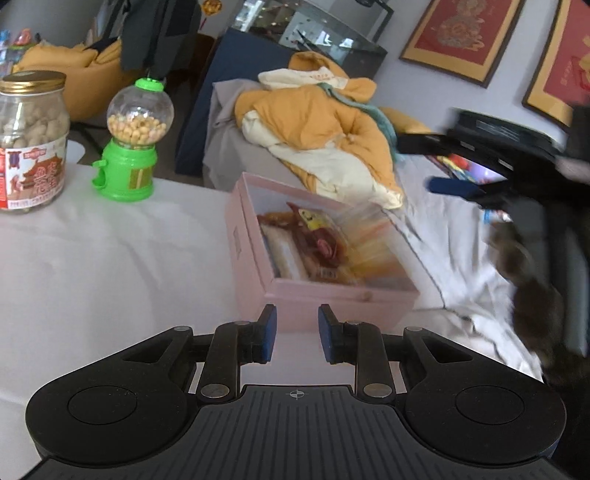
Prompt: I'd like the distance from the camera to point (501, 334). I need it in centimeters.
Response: 60.5cm

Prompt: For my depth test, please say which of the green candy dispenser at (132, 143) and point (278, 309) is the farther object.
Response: the green candy dispenser at (132, 143)

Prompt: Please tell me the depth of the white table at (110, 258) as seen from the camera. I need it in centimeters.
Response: 22.2cm

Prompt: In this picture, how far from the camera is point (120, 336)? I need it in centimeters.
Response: 17.2cm

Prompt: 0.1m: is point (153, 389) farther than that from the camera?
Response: no

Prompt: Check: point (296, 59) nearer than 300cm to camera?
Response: yes

